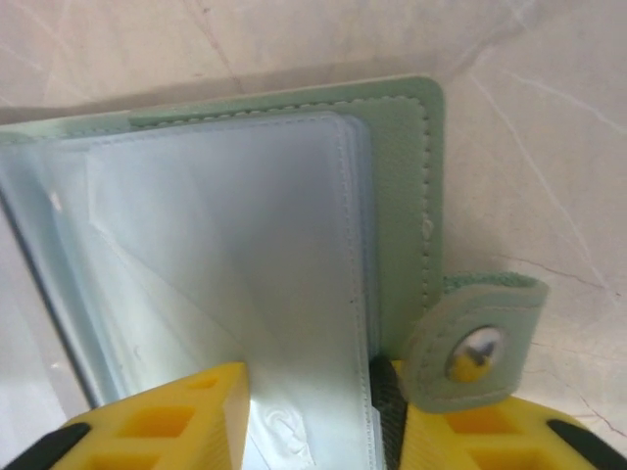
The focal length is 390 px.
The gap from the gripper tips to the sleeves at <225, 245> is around 4.0 cm.
